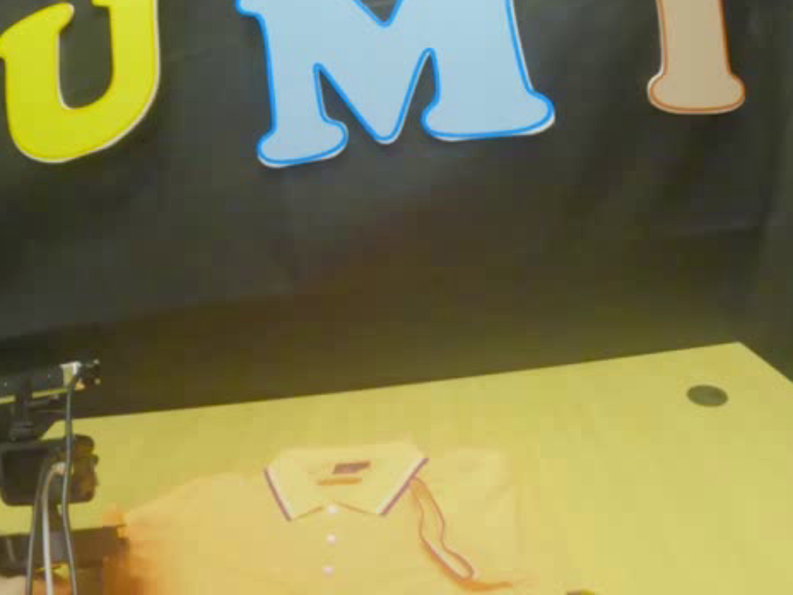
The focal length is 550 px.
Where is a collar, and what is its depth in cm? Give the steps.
Location: (358, 476)
Edge pixels: (271, 486), (414, 475)
Apparent size = sqrt((414 - 271)^2 + (486 - 475)^2) = 143 px
True size ≈ 15.2 cm
Depth = focal length * true size / apparent size = 550 * 15.2 / 143 = 58.5 cm
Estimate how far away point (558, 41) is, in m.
0.516
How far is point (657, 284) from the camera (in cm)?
69.4
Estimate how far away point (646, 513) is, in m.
0.470
